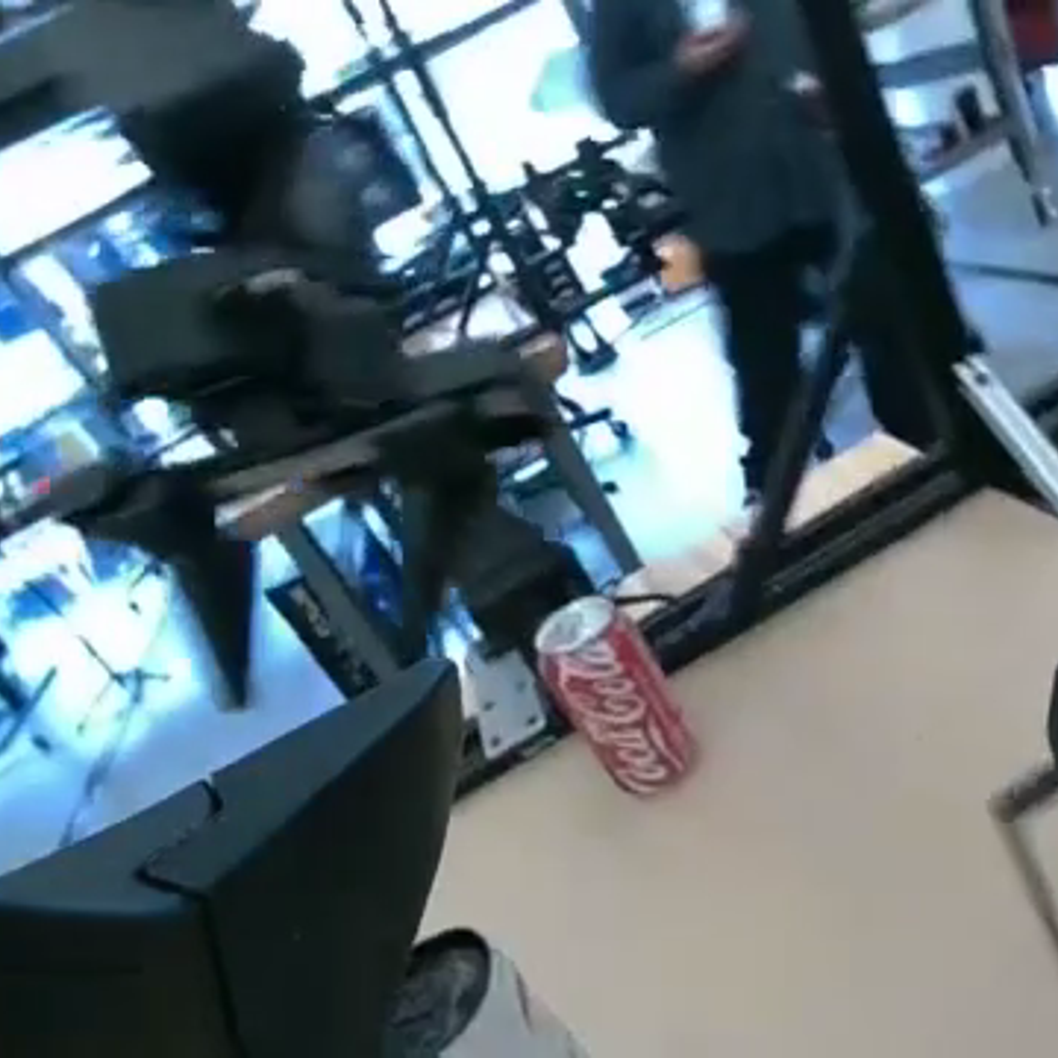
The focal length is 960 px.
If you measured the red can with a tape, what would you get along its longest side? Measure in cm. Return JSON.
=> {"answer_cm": 13.4}
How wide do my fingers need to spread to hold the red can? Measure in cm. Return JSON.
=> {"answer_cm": 6.4}
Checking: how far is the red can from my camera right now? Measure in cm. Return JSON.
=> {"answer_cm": 59.1}
